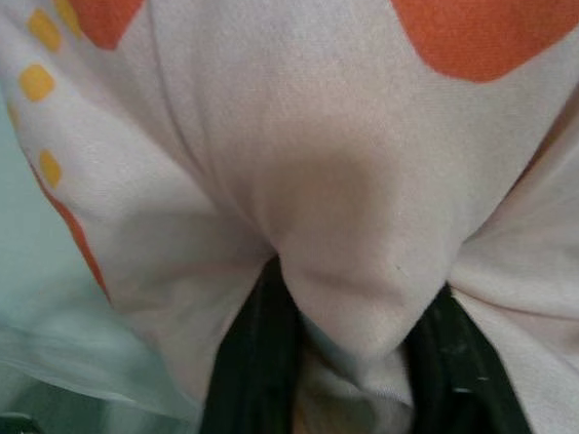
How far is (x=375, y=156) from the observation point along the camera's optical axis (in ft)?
0.197

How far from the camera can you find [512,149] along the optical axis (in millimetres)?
67

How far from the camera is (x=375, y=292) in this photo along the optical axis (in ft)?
0.213

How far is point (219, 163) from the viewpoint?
0.253 ft

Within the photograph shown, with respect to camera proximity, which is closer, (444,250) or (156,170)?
(444,250)

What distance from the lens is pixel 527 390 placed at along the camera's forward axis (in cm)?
9.0

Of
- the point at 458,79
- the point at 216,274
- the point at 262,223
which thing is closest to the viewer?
the point at 458,79

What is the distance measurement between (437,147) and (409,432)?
0.055 metres

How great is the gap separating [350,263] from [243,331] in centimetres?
2.3

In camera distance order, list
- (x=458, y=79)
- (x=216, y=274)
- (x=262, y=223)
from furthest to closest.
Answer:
(x=216, y=274) > (x=262, y=223) > (x=458, y=79)

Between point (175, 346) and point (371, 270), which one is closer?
point (371, 270)

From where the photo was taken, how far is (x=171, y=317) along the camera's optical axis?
0.368 feet

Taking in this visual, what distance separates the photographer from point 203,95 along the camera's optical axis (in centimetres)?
6.9

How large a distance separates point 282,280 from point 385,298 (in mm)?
22

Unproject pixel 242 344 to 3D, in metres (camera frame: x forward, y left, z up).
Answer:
(0.071, 0.008, -0.021)

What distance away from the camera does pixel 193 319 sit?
0.356 ft

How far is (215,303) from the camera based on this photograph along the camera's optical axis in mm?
106

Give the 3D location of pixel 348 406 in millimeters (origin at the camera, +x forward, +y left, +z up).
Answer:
(80, -11, -36)

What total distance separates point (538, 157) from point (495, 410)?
44 millimetres

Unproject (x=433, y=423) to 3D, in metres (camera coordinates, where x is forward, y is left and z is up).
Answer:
(0.071, -0.025, -0.035)

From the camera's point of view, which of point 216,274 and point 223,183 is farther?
point 216,274

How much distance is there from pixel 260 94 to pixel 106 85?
4.0 centimetres

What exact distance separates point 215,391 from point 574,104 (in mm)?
74
